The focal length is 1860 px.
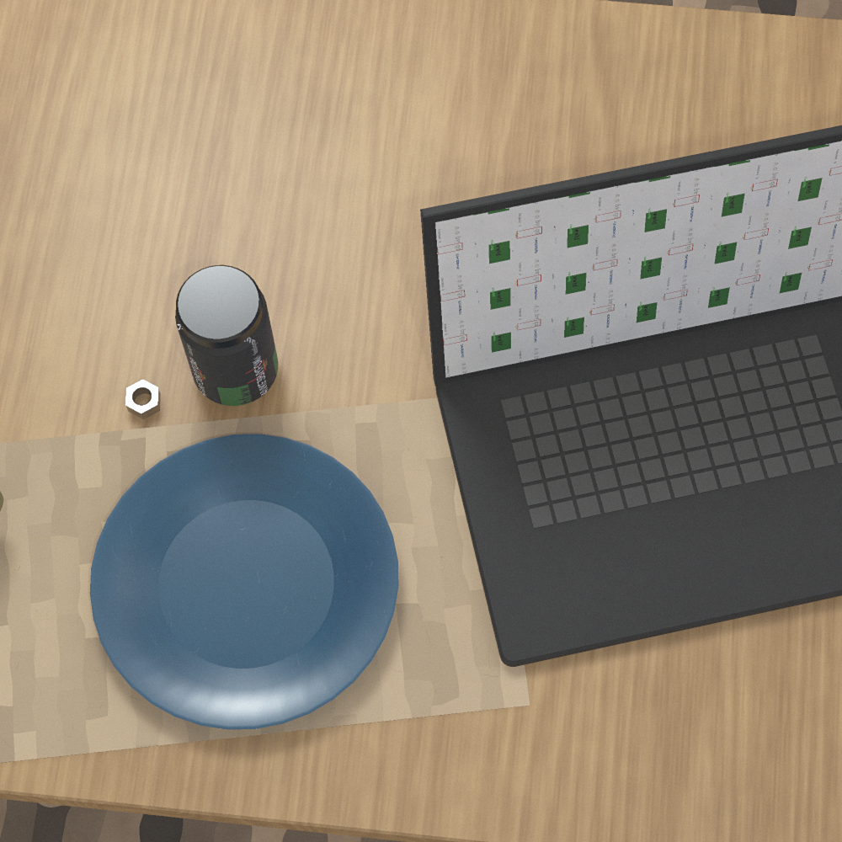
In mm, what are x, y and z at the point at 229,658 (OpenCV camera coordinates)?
(-146, 182, 1422)

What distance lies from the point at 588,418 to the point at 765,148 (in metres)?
0.271

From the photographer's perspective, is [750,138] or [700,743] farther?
[750,138]

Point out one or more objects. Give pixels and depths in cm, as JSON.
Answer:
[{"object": "jar", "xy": [226, 335], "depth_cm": 139.3}, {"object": "laptop", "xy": [646, 391], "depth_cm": 149.3}]

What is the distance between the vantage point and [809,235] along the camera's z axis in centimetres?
143.1

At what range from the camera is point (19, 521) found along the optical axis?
1.471 m

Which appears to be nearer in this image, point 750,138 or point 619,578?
point 619,578

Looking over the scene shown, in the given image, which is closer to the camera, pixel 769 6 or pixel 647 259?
pixel 647 259

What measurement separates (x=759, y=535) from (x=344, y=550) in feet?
1.058

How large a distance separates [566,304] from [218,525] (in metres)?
0.323

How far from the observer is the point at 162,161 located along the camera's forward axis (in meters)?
1.594

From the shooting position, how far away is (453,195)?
62.11 inches

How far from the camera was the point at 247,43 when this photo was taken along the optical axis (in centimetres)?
163.8

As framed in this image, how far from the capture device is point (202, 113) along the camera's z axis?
1611 mm

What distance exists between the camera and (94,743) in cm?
140.3

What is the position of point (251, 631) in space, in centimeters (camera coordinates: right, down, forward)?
(-13.0, 16.2, 143.0)

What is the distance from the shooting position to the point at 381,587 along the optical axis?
1430 millimetres

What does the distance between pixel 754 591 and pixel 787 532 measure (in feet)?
0.184
